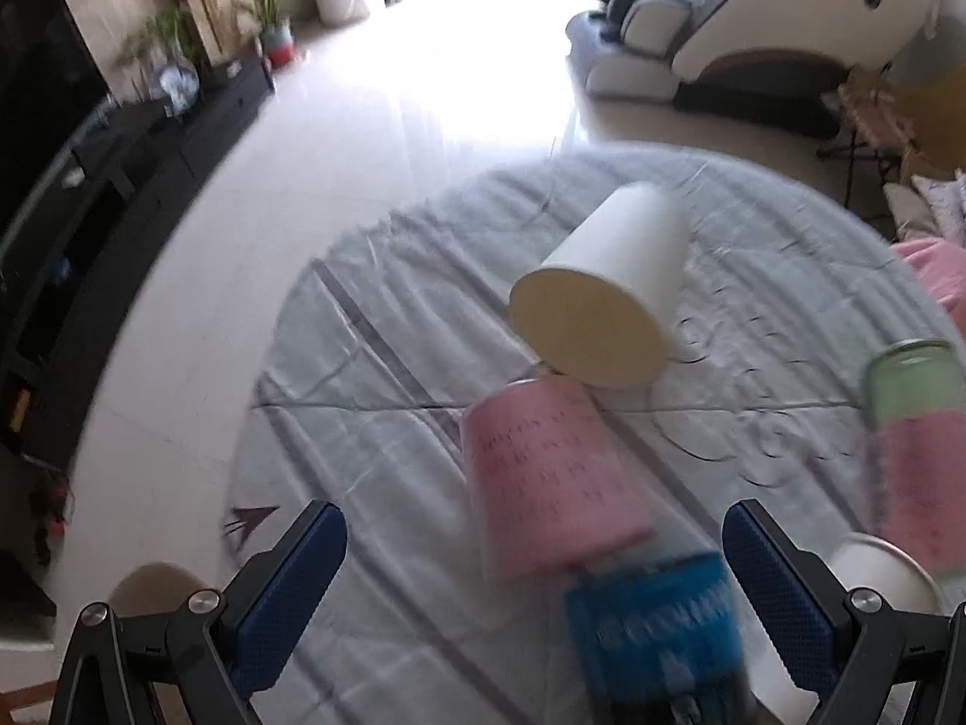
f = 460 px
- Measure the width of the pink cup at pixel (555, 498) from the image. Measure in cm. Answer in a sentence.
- A gripper closing on the pink cup at pixel (555, 498) needs an opening of about 5.7 cm.
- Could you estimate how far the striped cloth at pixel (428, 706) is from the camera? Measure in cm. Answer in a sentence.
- Relative to the camera, the striped cloth at pixel (428, 706) sits at a depth of 15.7 cm.
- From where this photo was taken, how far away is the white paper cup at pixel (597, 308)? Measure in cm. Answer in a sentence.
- The white paper cup at pixel (597, 308) appears at a camera distance of 17.6 cm.
